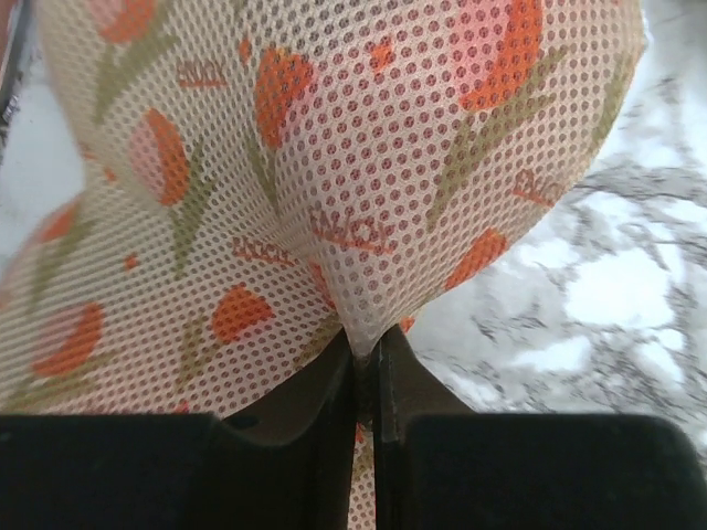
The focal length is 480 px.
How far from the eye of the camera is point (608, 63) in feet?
0.371

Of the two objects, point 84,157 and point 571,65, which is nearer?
point 571,65

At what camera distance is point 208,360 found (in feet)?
0.508

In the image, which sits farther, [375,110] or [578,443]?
[375,110]

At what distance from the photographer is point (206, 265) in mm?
163

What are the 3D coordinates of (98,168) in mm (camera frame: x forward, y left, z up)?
(180, 91, 35)

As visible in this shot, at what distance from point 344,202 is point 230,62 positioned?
53mm

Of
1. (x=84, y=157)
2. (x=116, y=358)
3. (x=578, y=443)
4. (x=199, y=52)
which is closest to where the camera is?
(x=578, y=443)

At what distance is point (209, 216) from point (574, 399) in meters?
0.184

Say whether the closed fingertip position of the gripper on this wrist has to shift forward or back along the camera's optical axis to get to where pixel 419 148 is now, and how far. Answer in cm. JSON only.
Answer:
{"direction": "back", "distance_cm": 4.3}

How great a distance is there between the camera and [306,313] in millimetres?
153

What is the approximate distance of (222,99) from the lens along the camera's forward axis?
0.139 m

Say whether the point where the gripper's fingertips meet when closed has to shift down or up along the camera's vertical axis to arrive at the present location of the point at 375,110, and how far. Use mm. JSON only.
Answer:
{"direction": "up", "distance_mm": 54}

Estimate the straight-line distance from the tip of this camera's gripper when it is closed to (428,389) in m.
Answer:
0.061

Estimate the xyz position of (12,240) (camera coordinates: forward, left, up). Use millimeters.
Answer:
(192, 129, 9)

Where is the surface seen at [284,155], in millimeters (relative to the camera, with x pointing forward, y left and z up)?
(111, 15, 25)

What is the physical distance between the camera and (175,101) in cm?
15.0

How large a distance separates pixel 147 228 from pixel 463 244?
0.112 meters

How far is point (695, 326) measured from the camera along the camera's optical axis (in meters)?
0.222

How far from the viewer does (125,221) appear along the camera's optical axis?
0.569 ft

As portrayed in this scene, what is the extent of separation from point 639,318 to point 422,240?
0.165 meters

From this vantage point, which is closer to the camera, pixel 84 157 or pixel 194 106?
pixel 194 106

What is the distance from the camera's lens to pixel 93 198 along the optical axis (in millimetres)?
181

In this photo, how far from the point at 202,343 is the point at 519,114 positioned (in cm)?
11.6

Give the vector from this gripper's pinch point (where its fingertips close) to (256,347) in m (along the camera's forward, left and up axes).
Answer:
(0.004, 0.035, -0.005)

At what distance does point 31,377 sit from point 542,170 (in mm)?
172

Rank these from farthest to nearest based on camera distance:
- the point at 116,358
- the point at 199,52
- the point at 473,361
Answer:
1. the point at 473,361
2. the point at 116,358
3. the point at 199,52
